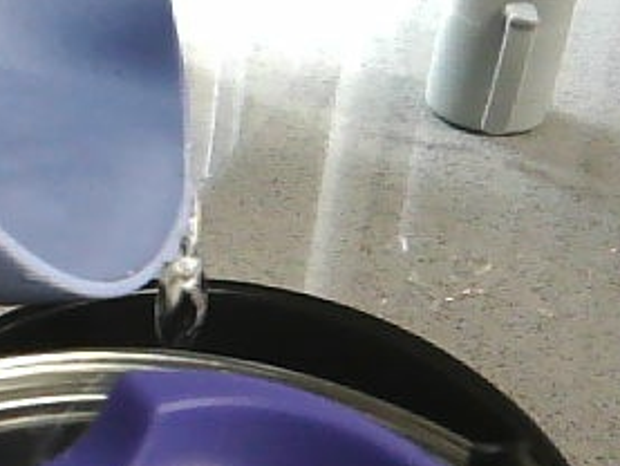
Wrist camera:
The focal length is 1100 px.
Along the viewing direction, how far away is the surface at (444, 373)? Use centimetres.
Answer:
About 32.4cm.
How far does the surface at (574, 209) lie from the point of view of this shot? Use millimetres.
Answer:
I'd say 707mm.
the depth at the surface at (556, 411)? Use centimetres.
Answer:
Roughly 53.4cm from the viewpoint.
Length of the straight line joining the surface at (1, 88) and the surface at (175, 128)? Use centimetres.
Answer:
It comes to 4.5cm.
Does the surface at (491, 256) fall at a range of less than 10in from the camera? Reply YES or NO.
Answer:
NO
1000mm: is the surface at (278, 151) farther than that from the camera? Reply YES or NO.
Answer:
NO
